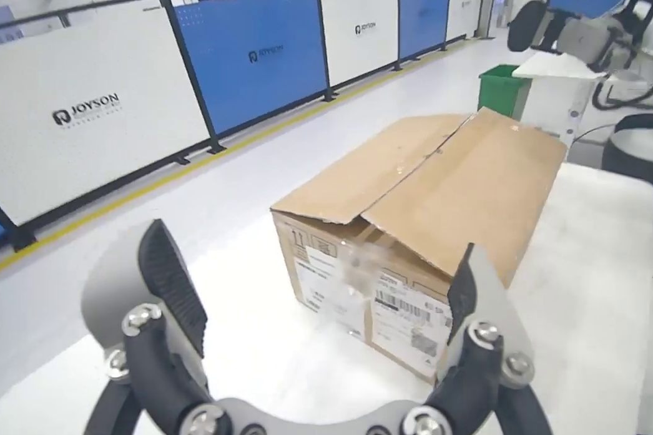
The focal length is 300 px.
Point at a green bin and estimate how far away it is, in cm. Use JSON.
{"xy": [497, 83], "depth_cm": 172.1}
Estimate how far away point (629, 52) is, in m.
0.297
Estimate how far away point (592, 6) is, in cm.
374.1
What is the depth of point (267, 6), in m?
2.290
